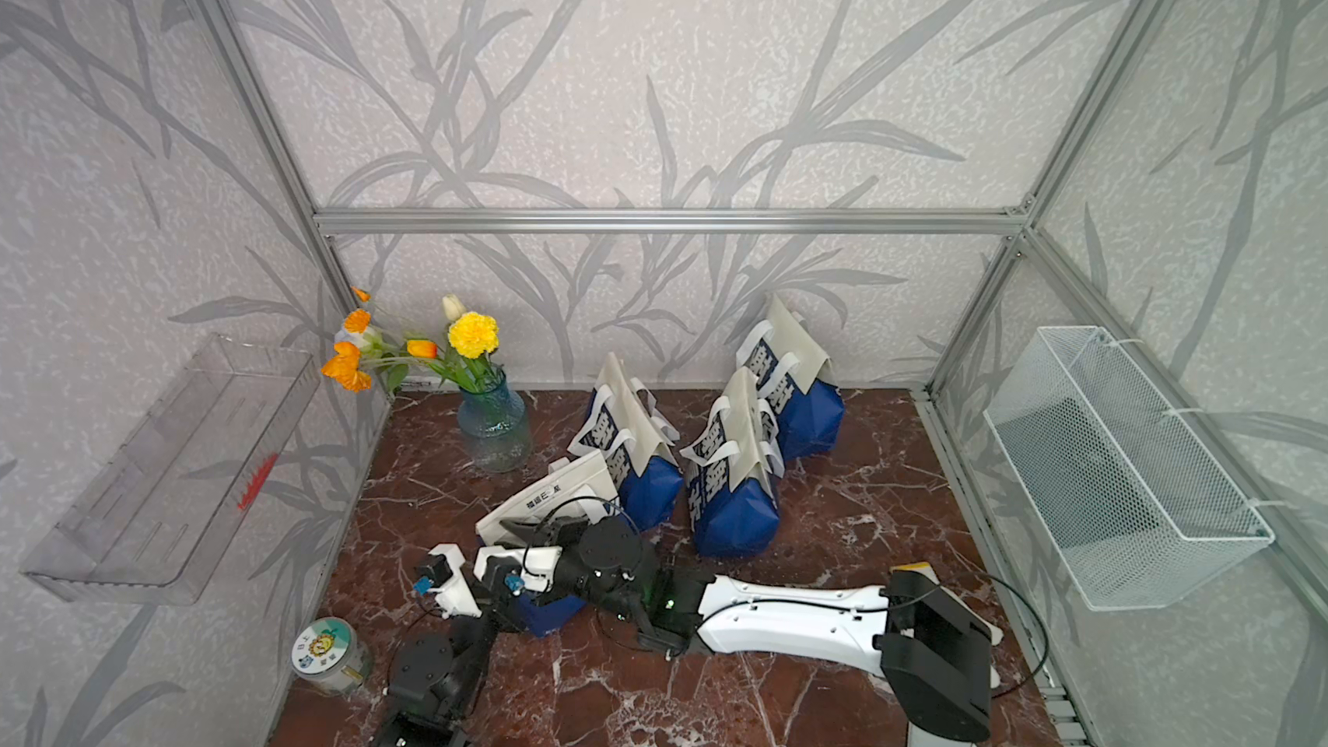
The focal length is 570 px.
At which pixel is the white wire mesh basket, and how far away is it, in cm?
(1150, 538), 61.6 cm
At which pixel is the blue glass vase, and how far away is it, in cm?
(494, 430), 101.0 cm
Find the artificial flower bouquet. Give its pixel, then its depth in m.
(361, 348), 0.929 m
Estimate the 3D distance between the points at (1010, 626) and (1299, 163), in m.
0.669
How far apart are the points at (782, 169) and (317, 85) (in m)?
0.703
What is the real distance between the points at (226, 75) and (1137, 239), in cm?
125.9
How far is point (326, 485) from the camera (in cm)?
104.5
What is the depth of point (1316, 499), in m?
0.578
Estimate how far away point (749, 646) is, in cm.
56.3
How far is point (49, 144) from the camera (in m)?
0.556
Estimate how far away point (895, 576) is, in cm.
49.5
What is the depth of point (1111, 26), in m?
0.767
